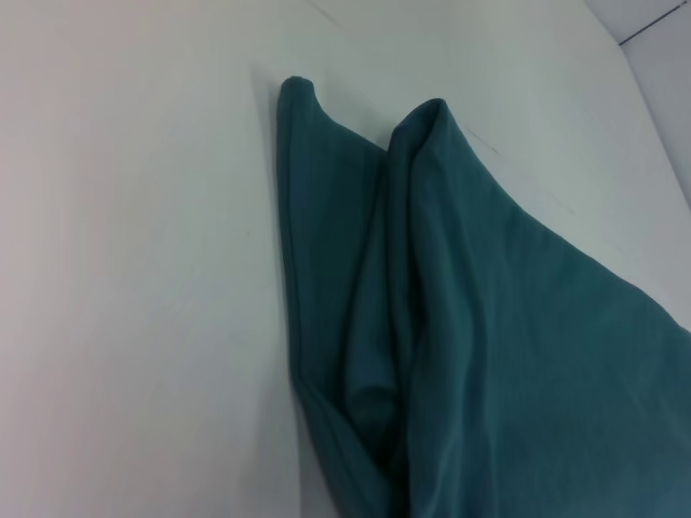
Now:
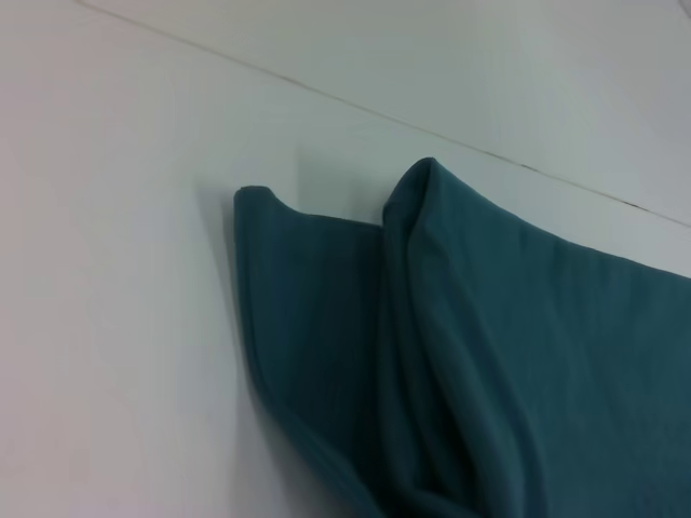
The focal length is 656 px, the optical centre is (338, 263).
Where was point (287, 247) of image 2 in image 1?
[316, 140]
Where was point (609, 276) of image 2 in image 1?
[548, 246]
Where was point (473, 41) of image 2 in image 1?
[467, 34]
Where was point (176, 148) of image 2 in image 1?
[238, 38]
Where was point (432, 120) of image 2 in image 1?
[430, 84]
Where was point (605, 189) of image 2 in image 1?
[554, 182]
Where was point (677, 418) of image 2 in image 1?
[585, 363]
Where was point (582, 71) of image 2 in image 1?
[548, 88]
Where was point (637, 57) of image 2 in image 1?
[592, 92]
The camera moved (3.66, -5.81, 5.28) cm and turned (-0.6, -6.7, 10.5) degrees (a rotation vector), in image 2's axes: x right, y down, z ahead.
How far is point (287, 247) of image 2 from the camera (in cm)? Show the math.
In image 1: (316, 140)
Lens distortion: small
Without the rotation = (316, 140) rotated by (0.6, 6.7, -10.5) degrees = (370, 132)
Shift in y = 132 - 247 = -115 px
Pixels from centre = 132 - 263 = -131 px
Depth = (focal length × move down - pixels from centre × move ahead) / shift = (656 × (-5.81) - (-131) × 5.28) / (-115) = (-3811.36 - (-691.68)) / (-115) = -3119.68 / (-115) = 27.1 cm
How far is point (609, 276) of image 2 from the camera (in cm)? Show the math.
In image 1: (548, 246)
Lens distortion: small
Without the rotation = (548, 246) rotated by (0.6, 6.7, -10.5) degrees = (628, 191)
Shift in y = 191 - 276 = -85 px
Pixels from centre = 191 - 263 = -72 px
Depth = (focal length × move down - pixels from centre × move ahead) / shift = (656 × (-5.81) - (-72) × 5.28) / (-85) = (-3811.36 - (-380.16)) / (-85) = -3431.2 / (-85) = 40.4 cm
